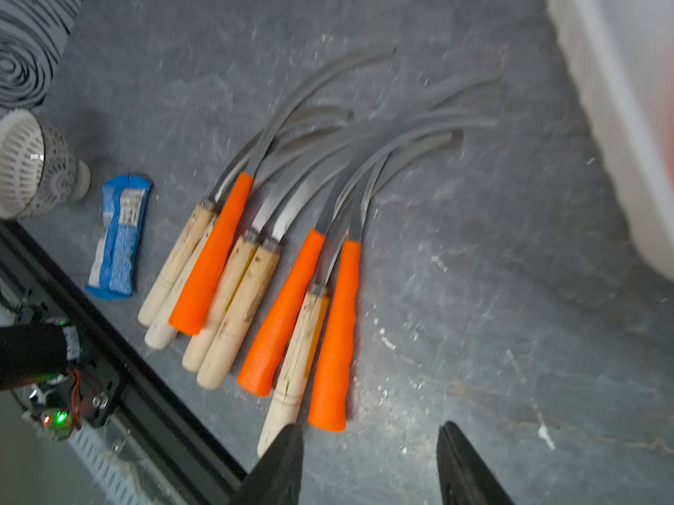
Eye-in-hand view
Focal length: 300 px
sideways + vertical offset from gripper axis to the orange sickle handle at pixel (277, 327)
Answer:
left 8.3 cm / down 7.3 cm
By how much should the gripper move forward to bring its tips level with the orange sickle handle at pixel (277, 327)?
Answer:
15.1 cm
